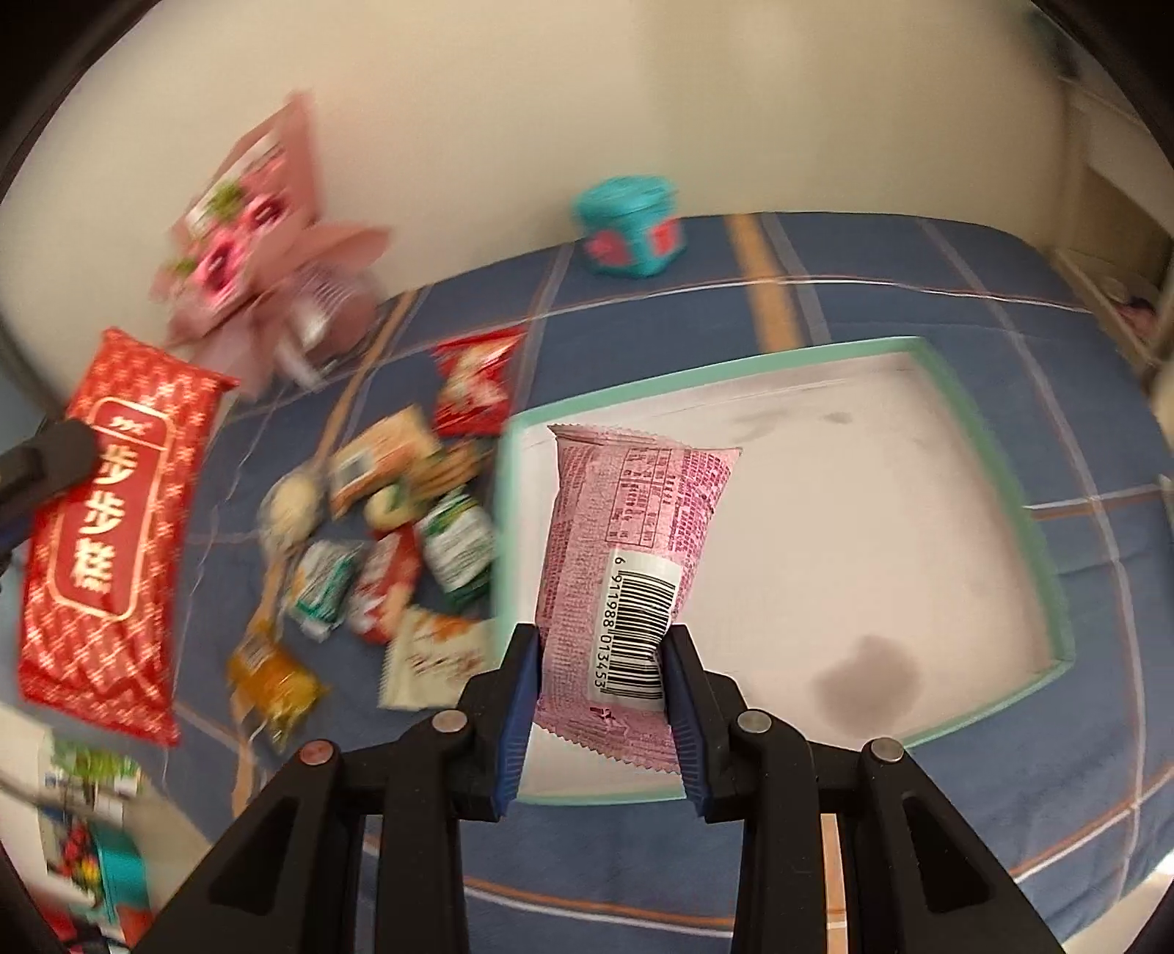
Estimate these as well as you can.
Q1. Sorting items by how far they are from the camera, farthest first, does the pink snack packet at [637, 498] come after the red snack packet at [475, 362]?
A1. Yes

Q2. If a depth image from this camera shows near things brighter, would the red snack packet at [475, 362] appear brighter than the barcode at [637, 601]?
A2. No

